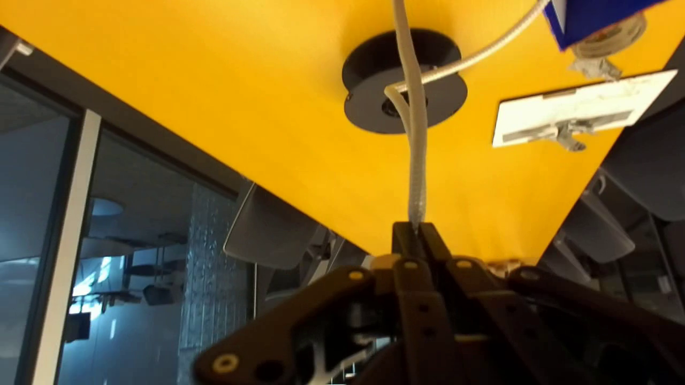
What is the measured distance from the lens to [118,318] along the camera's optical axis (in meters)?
3.646

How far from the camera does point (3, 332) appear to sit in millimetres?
1984

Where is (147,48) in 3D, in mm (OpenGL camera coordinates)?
(-296, 219, -589)

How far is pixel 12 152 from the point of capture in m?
2.290

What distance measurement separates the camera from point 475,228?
1.670 m

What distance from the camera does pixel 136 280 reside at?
3.880 meters

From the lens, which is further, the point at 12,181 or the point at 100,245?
the point at 100,245

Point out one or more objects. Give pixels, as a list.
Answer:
- white rope [418,160]

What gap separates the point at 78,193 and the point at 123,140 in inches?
19.33

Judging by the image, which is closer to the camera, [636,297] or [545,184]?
[545,184]

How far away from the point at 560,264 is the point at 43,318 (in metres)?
2.743

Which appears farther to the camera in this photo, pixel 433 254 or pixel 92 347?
pixel 92 347

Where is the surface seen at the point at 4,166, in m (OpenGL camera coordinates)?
(-1.948, 0.163, -2.249)

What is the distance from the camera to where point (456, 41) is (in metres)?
0.598

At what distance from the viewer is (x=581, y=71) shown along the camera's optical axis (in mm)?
675

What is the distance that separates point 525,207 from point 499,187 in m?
0.274

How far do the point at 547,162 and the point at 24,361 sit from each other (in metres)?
2.485

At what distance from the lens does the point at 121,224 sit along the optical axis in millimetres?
3853
